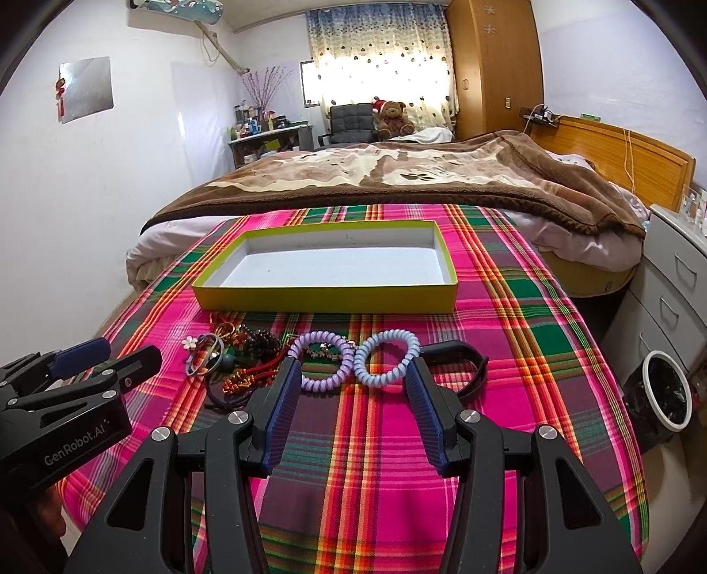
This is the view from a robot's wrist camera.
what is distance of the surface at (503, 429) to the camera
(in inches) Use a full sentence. In camera coordinates, the surface at (503, 429) has a depth of 3 inches.
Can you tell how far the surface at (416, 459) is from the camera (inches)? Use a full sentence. The depth of the surface at (416, 459) is 6 inches.
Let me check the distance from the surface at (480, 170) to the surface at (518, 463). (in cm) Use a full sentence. The straight-line distance between the surface at (480, 170) and the surface at (518, 463) is 128 centimeters.
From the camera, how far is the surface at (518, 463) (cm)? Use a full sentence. Seen from the camera, the surface at (518, 463) lies at a depth of 6 centimeters.
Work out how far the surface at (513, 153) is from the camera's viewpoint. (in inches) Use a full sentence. Relative to the camera, the surface at (513, 153) sits at a depth of 47 inches.
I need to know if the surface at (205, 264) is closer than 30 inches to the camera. yes
